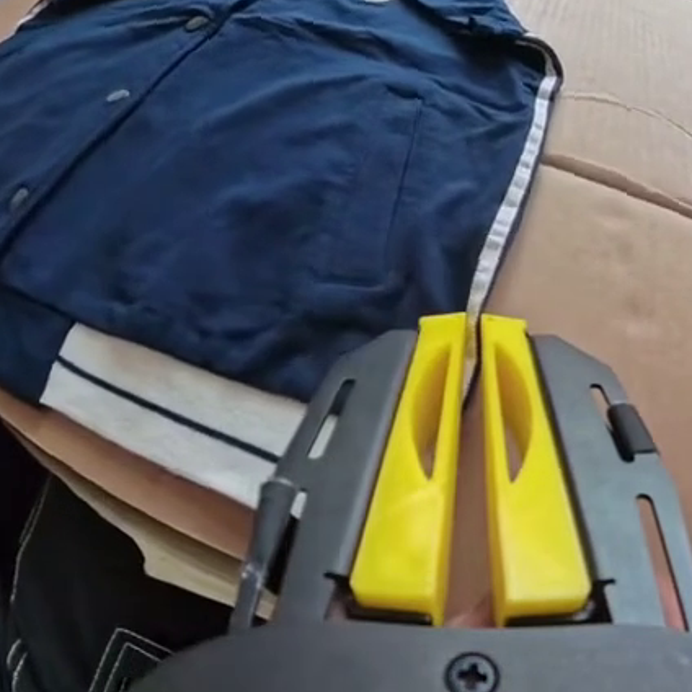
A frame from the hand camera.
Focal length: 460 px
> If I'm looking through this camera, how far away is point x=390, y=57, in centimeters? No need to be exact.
41 centimeters.
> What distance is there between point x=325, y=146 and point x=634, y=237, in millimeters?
264 millimeters.
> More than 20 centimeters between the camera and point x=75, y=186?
Yep.
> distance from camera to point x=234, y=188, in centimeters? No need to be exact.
34 centimeters.
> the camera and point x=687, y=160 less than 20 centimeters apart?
Nope.
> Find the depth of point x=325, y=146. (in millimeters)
354 millimeters.
